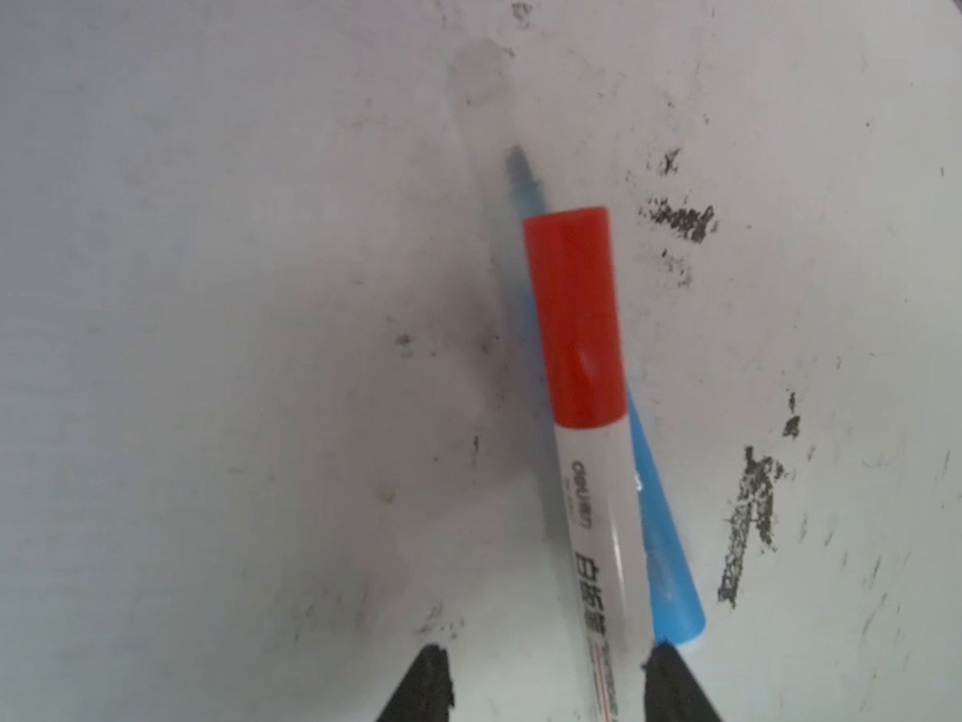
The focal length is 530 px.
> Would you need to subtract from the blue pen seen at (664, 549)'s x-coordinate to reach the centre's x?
Yes
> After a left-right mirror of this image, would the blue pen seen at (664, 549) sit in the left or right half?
Left
